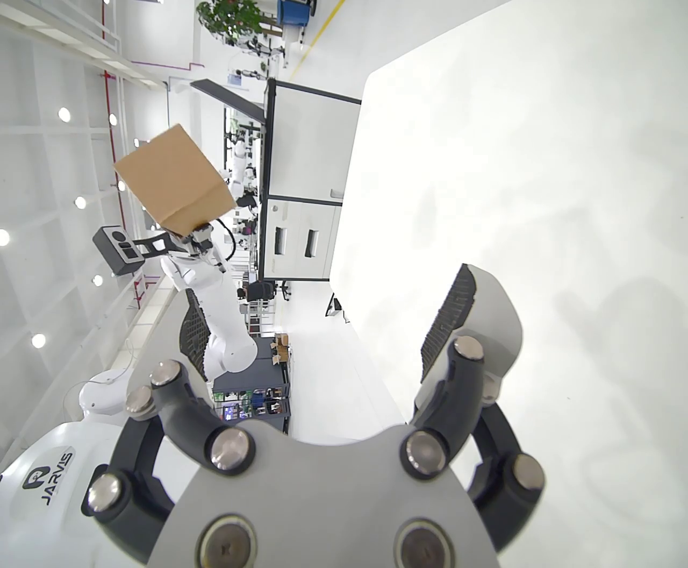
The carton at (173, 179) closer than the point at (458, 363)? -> no
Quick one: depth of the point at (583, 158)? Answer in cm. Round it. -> 20
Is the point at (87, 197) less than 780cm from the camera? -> yes
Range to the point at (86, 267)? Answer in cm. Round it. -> 509
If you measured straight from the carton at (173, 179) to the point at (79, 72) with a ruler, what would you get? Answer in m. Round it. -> 7.57
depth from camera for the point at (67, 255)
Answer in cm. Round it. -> 470
